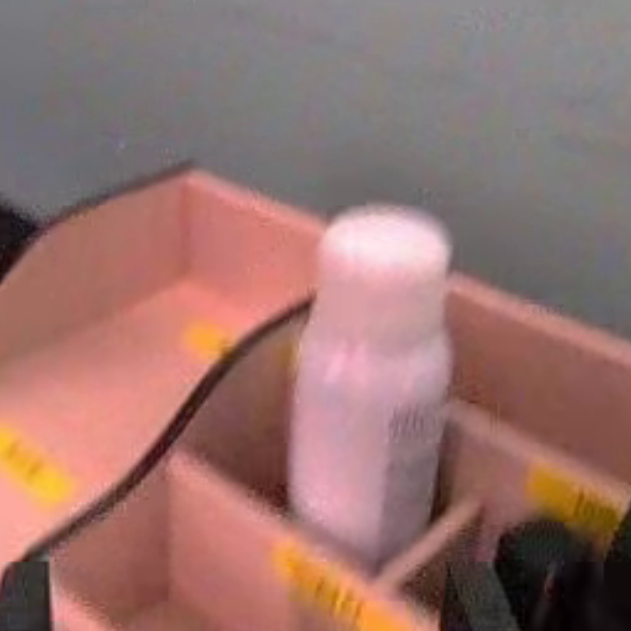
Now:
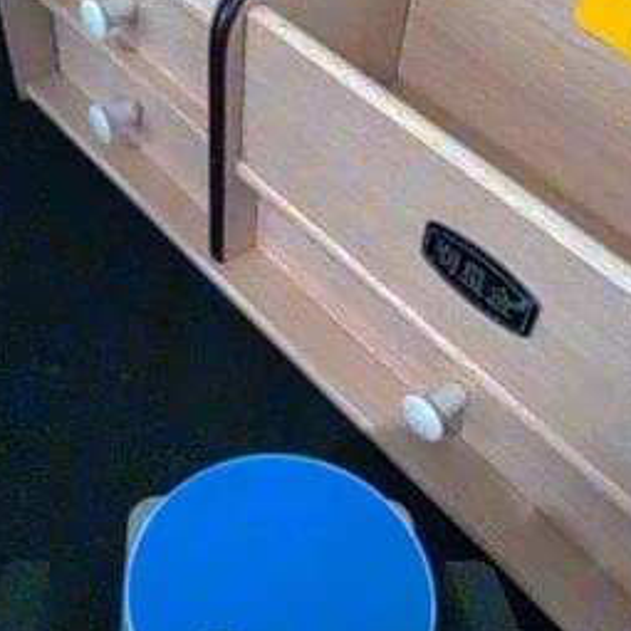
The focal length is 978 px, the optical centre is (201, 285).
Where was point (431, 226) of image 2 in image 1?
out of view
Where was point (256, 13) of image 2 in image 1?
hidden
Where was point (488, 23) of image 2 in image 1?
[223, 561]
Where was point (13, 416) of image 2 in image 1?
out of view
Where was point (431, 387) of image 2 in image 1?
out of view
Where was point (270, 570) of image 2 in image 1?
out of view
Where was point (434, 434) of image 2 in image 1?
out of view
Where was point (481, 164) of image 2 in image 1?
out of view
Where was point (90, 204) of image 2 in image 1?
out of view
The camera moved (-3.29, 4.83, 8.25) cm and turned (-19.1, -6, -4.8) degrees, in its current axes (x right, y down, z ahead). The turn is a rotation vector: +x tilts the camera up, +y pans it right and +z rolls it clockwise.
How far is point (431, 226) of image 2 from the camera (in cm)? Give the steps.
Same point in image 1: out of view, so can't triangulate
Estimated depth ≈ 20.3 cm
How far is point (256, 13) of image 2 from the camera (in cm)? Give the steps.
Same point in image 1: hidden, so can't triangulate
Estimated depth ≈ 22.2 cm
